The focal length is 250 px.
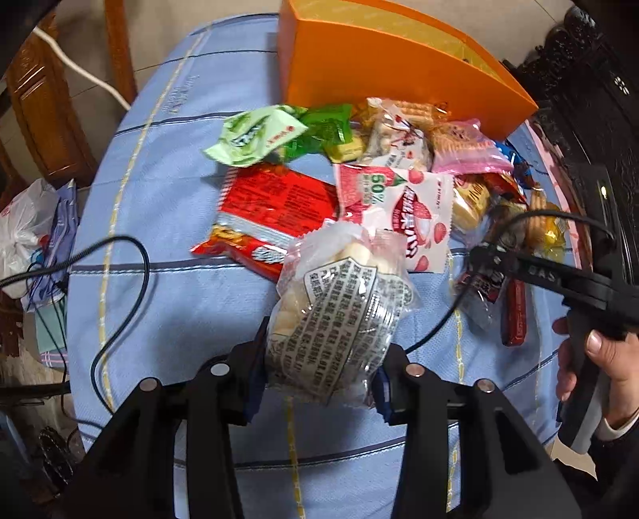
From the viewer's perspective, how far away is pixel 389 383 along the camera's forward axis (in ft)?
0.244

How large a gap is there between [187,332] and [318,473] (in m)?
0.149

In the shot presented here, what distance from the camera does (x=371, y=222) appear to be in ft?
0.557

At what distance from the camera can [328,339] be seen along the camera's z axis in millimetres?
83

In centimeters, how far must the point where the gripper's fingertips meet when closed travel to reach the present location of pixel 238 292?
6.9

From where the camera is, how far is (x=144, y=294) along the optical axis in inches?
6.08

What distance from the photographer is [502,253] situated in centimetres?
15.8

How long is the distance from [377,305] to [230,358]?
5.8 centimetres

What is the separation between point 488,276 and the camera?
0.599ft

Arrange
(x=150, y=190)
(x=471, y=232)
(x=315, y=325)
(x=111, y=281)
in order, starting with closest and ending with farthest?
1. (x=315, y=325)
2. (x=111, y=281)
3. (x=150, y=190)
4. (x=471, y=232)

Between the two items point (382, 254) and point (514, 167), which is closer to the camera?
point (382, 254)

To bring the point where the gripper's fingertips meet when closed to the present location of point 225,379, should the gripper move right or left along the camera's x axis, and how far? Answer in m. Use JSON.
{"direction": "left", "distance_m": 0.030}

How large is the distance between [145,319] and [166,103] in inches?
9.61

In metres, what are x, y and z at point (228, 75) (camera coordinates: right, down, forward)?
(-0.113, -0.240, 0.230)

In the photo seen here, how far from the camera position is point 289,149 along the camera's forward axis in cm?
20.1

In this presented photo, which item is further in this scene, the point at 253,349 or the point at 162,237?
the point at 162,237

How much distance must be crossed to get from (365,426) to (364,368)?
0.117m

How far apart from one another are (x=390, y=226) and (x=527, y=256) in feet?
0.353

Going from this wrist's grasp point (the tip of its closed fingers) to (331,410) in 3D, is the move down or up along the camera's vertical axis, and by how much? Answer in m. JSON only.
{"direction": "down", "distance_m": 0.073}

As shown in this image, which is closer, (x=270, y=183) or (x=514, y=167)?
(x=270, y=183)

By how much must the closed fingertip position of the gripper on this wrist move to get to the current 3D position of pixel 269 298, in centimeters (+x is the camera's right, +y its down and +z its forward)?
(-3.3, -1.0, 4.2)

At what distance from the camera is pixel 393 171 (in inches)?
6.44

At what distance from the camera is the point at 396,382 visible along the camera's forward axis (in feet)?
0.243

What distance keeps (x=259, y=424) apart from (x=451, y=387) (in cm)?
13.7

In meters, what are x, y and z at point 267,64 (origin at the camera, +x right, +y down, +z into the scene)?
(-0.066, -0.267, 0.246)

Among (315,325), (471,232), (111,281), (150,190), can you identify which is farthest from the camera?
(471,232)

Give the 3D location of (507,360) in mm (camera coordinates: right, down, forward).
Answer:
(207, 105, 191)
